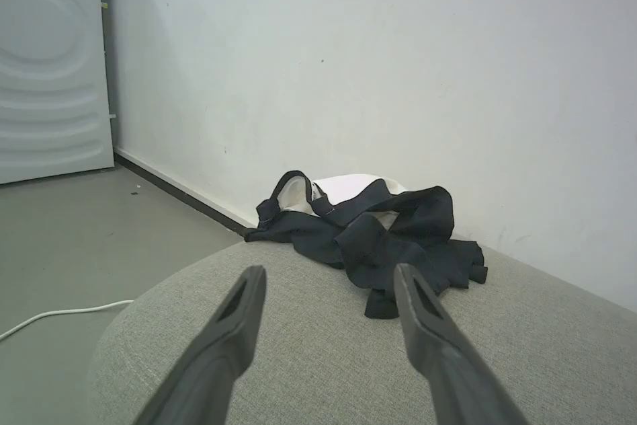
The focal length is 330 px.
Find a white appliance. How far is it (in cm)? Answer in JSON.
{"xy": [21, 87], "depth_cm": 101.9}
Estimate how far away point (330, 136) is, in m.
0.827
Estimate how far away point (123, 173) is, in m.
1.418
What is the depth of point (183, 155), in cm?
118.5
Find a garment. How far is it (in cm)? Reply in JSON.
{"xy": [371, 236], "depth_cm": 36.0}
